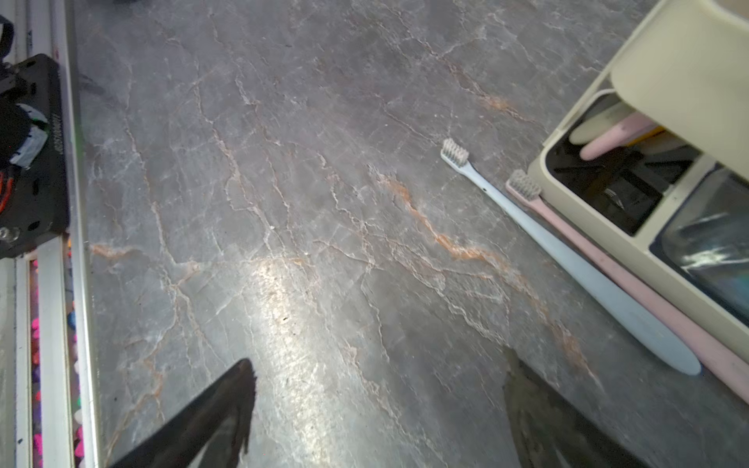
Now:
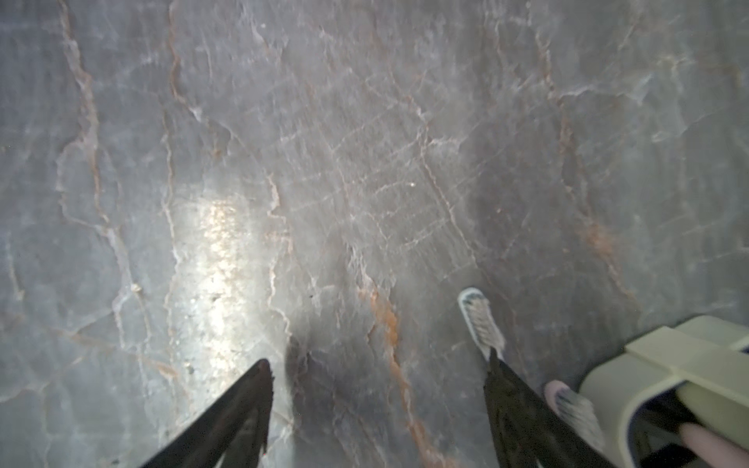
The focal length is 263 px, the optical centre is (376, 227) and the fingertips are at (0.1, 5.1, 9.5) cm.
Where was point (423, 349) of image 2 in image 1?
[425, 196]
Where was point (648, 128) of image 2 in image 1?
[496, 45]
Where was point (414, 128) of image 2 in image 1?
[377, 102]
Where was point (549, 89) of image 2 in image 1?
[435, 56]
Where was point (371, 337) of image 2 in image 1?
[395, 201]
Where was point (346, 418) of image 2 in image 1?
[398, 248]
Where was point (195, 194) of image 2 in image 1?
[287, 175]
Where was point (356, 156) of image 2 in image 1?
[354, 126]
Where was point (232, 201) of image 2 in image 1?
[304, 171]
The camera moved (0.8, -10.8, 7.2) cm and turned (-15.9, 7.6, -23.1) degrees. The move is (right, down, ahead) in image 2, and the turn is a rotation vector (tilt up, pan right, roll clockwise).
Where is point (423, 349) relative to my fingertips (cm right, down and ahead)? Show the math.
In image 1: (425, 196)
Lens distortion: small
With the camera's turn undone = (425, 196) rotated by (15.9, -7.6, 23.1) degrees = (416, 137)
Disparity in y = 137 - 349 = -212 px
Pixels from centre = 137 - 227 = -90 px
Depth = (focal length * move down - pixels from centre * move ahead) / disparity = (263 * (-10.8) - (-90) * 7.2) / (-212) = (-2840.4 - (-648)) / (-212) = -2192.4 / (-212) = 10.3 cm
Right of the camera: about 1.9 cm
Down from the camera: about 4.5 cm
From the fingertips = (right, down, depth) - fingertips = (1.9, 4.5, 10.3) - (0.1, 5.1, 9.5) = (1.8, -0.6, 0.8) cm
Between the fingers? maybe
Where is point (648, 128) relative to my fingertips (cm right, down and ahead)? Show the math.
In image 1: (496, 45)
Lens distortion: small, but non-square pixels can throw off triangulation
Depth by eye: about 11.8 cm
Right of the camera: about 12.3 cm
Down from the camera: about -4.2 cm
From the fingertips = (right, down, depth) - fingertips = (12.3, -4.2, 11.8) - (0.1, 5.1, 9.5) = (12.2, -9.3, 2.3) cm
Between the fingers? no
